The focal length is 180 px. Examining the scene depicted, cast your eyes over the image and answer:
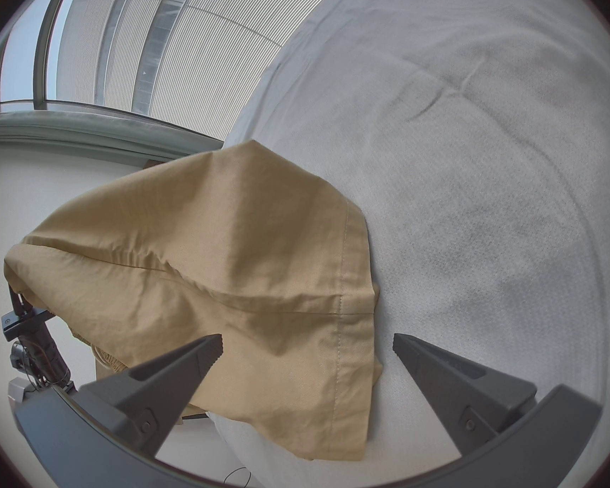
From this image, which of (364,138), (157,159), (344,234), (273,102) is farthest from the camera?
(157,159)

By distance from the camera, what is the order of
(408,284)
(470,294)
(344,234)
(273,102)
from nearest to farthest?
(470,294) → (408,284) → (344,234) → (273,102)

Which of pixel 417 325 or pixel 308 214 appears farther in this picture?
pixel 308 214

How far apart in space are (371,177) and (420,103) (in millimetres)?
70

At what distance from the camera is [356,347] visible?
101 mm

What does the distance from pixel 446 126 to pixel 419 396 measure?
0.549ft

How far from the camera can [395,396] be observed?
8.9 centimetres

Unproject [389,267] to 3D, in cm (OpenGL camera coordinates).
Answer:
(5.5, -1.6, -11.3)

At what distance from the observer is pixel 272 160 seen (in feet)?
0.35

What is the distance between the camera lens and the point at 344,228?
4.83 inches

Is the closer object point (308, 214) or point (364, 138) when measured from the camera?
point (308, 214)

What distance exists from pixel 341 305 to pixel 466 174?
10.6 cm

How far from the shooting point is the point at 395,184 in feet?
0.38

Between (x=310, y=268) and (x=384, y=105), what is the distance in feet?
0.49

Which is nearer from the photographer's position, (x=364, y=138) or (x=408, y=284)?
(x=408, y=284)

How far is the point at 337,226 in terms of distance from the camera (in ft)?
0.40

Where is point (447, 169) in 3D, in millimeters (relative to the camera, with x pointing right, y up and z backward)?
(85, 44, -88)

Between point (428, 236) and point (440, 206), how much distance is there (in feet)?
0.06

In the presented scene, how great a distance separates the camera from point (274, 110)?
1.147 ft

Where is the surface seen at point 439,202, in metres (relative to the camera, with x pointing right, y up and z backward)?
(0.079, 0.025, -0.092)

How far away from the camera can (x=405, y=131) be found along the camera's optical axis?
0.366 feet

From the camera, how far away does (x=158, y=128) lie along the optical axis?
81.8 centimetres

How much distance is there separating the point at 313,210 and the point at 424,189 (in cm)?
7.3
